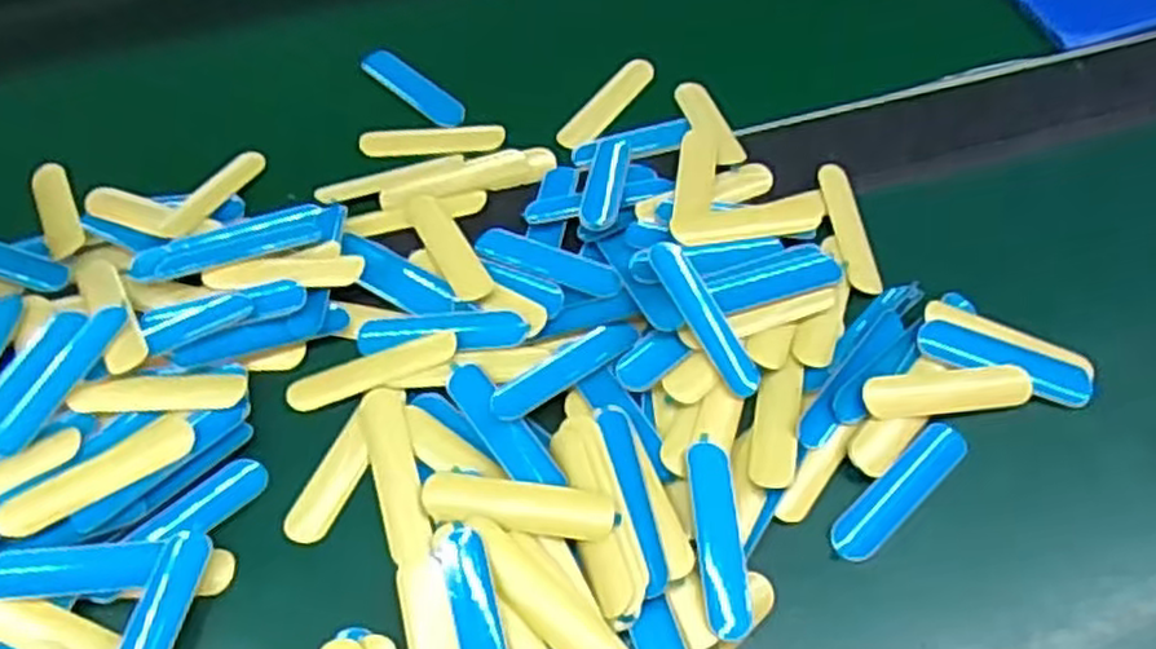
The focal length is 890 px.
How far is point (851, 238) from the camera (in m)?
0.35
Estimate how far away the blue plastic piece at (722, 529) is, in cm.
28.4
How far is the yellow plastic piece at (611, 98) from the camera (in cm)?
40.8
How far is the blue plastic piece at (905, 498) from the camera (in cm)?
30.0
